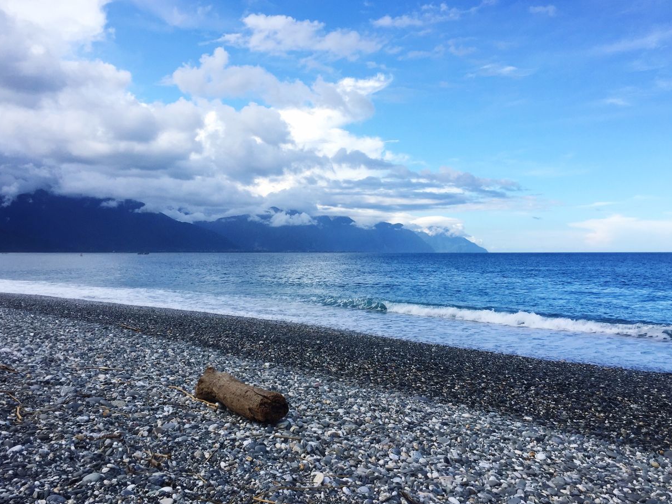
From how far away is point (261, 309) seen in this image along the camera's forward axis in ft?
109

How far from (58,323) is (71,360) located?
9775mm

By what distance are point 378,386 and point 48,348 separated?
10856mm

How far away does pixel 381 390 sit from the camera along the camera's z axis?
38.7 feet

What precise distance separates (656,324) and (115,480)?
33.7 metres

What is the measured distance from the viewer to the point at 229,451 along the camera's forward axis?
721 cm

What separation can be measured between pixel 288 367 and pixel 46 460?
8.31 m

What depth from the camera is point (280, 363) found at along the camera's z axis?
575 inches

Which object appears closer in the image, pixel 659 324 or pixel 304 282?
pixel 659 324

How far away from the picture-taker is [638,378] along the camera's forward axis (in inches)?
588

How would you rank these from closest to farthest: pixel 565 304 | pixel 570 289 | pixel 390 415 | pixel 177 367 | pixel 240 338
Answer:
pixel 390 415 → pixel 177 367 → pixel 240 338 → pixel 565 304 → pixel 570 289

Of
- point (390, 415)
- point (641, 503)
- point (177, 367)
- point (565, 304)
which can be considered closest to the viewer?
point (641, 503)

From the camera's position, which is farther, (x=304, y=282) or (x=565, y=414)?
(x=304, y=282)

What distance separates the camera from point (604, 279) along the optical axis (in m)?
71.8

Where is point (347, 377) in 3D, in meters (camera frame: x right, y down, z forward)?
(0.35, 3.88, 13.07)

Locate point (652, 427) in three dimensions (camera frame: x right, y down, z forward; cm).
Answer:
(746, 415, 1005)

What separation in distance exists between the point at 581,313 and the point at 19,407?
124ft

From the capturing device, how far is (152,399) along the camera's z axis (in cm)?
939

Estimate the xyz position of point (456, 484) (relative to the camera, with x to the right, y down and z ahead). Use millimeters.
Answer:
(1899, 3680, 6710)

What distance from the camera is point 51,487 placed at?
5.61 metres

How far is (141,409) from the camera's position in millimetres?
8746

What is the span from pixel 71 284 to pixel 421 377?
54.7 metres
